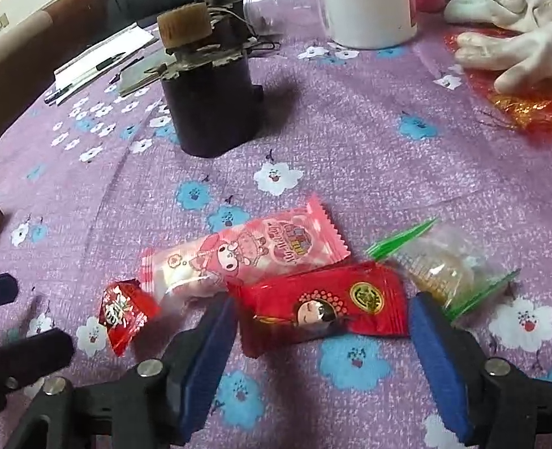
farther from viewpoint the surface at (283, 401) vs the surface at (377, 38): The surface at (377, 38)
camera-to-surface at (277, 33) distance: 326 millimeters
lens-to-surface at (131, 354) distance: 146 millimeters
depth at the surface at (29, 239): 228 millimeters
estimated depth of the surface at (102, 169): 249 millimeters
